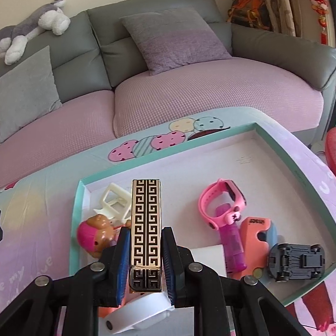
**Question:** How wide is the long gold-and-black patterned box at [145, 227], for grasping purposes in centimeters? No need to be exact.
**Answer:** 2cm.

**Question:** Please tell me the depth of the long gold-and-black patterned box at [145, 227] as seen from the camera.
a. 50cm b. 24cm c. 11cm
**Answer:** c.

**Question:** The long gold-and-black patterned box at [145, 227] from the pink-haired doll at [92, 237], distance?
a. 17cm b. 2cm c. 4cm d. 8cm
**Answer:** d.

